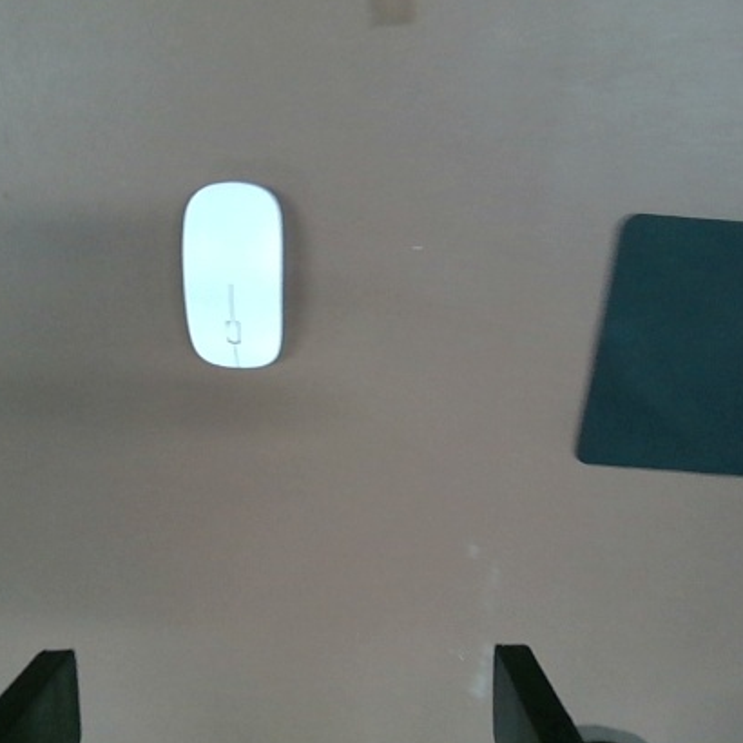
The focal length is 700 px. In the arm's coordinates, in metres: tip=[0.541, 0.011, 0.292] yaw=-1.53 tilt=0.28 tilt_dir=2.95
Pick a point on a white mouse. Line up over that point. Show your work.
White mouse: pixel (232, 221)
Going straight down, the gripper lands at: (346, 323)
Gap right in the image ≈ -0.065 m
Gap up in the image ≈ 0.067 m
Image right, in the arm's axes = (cos(yaw), sin(yaw)) = (cos(-1.53), sin(-1.53)) = (0.041, -0.999)
Image up, in the arm's axes = (-sin(yaw), cos(yaw)) = (0.999, 0.041)
Move = gap right × image right + gap up × image up = -0.065 × (0.041, -0.999) + 0.067 × (0.999, 0.041) = (0.064, 0.068) m
New position = tip + move = (0.541, 0.011) + (0.064, 0.068) = (0.605, 0.079) m
Distance to move = √(0.064² + 0.068²) = 0.093 m
Lined up before moving (within 0.02 m)? 0.093 ≥ 0.02, so no
